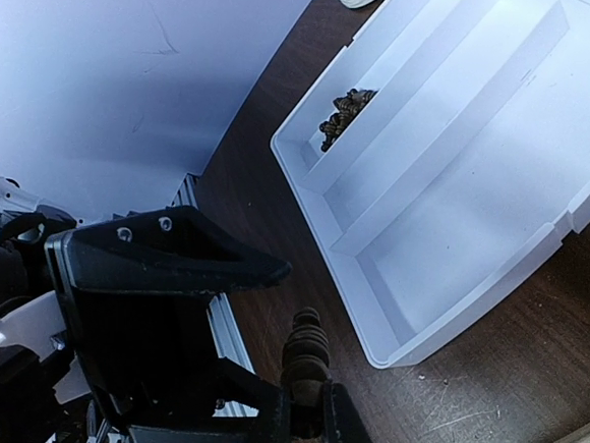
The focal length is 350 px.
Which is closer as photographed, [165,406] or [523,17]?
[165,406]

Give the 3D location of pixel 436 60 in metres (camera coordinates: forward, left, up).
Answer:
(0.260, -0.123, 0.139)

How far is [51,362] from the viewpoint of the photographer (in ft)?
0.377

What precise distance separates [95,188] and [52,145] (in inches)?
5.17

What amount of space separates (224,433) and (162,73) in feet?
1.933

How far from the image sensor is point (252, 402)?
138mm

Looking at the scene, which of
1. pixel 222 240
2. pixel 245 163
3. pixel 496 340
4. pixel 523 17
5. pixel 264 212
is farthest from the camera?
pixel 245 163

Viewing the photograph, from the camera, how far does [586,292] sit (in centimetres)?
14.4

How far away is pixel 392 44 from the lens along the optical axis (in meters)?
0.319

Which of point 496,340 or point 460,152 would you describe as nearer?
point 496,340

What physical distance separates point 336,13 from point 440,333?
439 millimetres

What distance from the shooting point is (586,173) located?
15.5 cm

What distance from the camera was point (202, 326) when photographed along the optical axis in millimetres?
168

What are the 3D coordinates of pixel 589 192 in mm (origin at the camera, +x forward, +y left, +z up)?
(126, -144, 13)

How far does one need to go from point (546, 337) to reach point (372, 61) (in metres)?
0.300

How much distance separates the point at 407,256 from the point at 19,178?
72.8 cm

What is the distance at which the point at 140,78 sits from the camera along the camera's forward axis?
53.6 cm

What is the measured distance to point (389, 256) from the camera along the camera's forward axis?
259 millimetres

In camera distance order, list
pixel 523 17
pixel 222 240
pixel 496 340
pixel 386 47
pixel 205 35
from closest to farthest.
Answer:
pixel 222 240 < pixel 496 340 < pixel 523 17 < pixel 386 47 < pixel 205 35

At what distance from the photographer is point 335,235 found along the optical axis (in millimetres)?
291

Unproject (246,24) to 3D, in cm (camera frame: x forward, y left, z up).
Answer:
(53.8, 8.6, 34.6)

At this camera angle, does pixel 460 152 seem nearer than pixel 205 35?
Yes

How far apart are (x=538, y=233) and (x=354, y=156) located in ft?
0.635
